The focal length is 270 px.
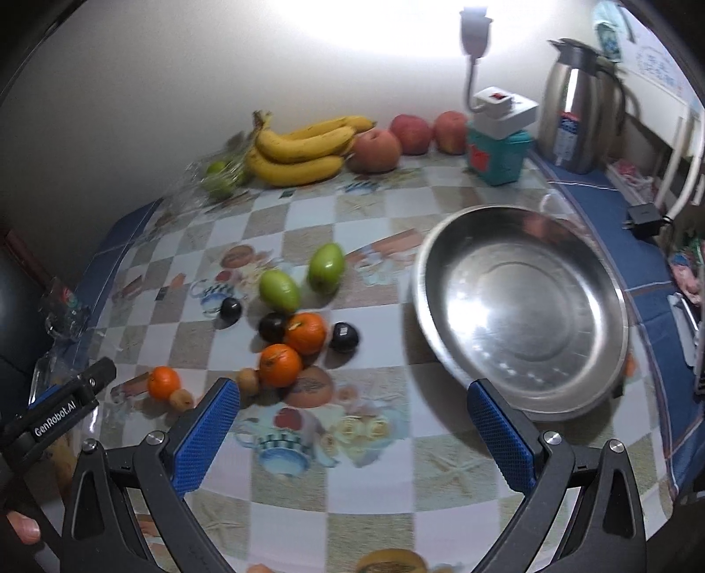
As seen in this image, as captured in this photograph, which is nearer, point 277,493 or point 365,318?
point 277,493

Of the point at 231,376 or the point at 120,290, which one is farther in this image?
the point at 120,290

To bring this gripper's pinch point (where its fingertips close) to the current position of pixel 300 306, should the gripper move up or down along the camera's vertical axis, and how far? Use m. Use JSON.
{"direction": "up", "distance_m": 0.033}

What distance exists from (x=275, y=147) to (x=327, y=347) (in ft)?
1.064

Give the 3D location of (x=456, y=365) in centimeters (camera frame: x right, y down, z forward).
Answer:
(7.5, 4.4, 17.9)

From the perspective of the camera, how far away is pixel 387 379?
21.5cm

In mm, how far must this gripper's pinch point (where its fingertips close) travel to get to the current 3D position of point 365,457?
98

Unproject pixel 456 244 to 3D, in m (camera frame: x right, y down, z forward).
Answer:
(0.109, -0.061, 0.262)

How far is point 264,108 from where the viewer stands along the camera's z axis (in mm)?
402

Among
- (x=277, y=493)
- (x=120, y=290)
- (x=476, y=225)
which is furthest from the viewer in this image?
(x=120, y=290)

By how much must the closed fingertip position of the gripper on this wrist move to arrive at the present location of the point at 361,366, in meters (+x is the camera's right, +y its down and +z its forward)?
(0.008, 0.018, 0.096)

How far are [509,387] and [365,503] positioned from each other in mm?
147

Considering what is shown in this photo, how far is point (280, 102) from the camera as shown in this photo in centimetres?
39.3

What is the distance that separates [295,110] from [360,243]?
1.099 ft

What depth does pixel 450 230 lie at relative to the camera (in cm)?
25.6

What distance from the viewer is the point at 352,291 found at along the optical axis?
268 mm

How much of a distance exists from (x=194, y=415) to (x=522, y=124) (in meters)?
0.434

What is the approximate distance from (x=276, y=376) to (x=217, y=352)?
9.5cm

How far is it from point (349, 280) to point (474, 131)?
276 mm

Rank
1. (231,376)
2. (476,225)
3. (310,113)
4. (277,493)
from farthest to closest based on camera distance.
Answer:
1. (310,113)
2. (476,225)
3. (231,376)
4. (277,493)

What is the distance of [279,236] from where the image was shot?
1.087 ft

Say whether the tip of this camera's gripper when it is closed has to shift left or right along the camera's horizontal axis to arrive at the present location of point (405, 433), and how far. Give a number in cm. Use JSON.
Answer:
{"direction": "right", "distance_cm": 4.1}

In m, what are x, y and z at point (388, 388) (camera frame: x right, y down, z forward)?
(0.030, 0.069, 0.211)

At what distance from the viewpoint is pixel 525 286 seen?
0.775ft

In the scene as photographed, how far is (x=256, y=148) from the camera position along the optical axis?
1.259 ft

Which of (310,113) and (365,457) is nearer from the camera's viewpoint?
(365,457)

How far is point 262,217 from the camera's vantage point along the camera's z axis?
35.9cm
